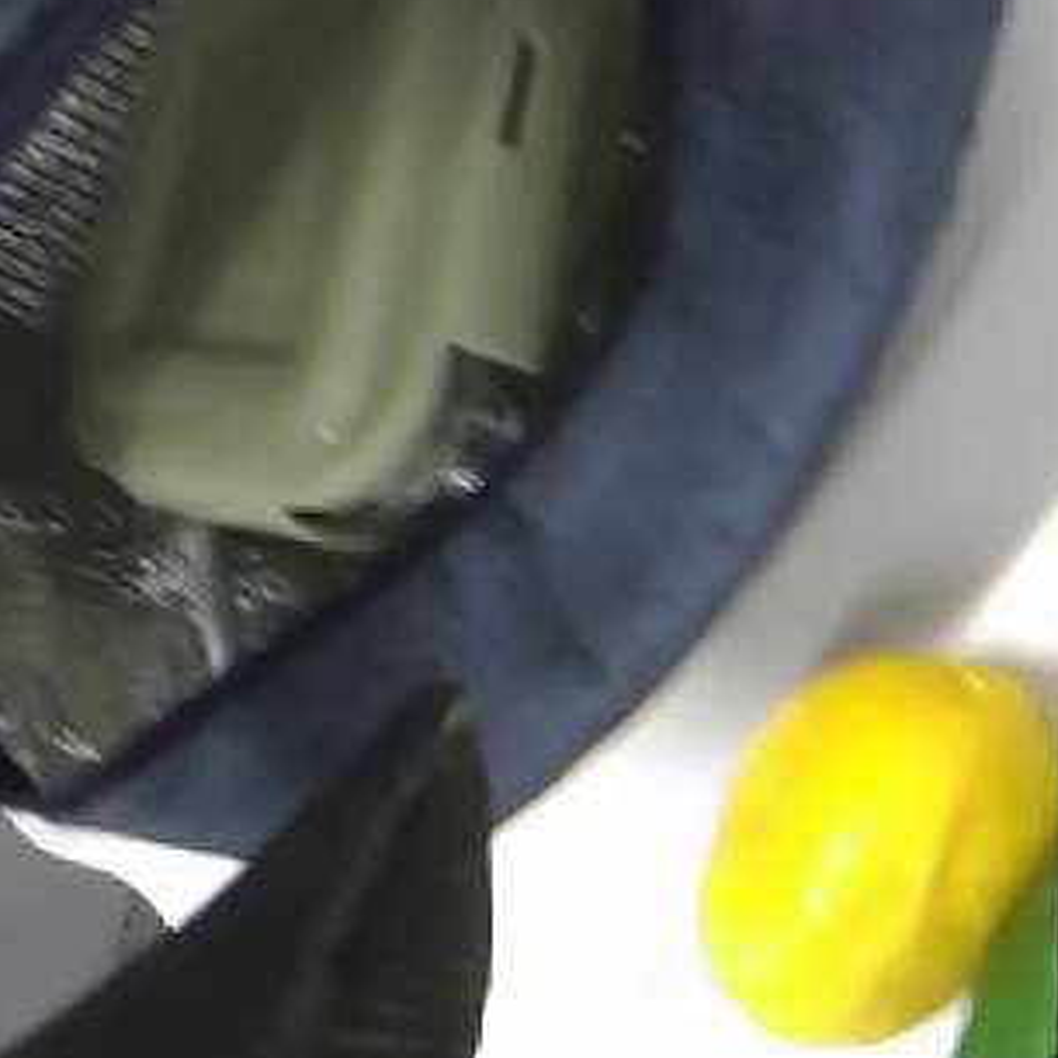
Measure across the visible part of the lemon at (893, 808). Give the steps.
Real size ≈ 6.1 cm
Edges: (834, 1044), (931, 657)
Apparent size = √((931 - 834)² + (1044 - 657)²) = 399 px
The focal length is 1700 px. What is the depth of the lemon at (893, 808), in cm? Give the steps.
Distance from the camera = focal length · real size / apparent size = 1700 · 6.1 / 399 = 26.0 cm
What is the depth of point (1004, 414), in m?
0.304
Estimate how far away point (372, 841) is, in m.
0.092
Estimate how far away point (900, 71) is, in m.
0.248
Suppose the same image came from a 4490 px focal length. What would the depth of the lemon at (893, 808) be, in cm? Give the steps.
Distance from the camera = focal length · real size / apparent size = 4490 · 6.1 / 399 = 68.6 cm
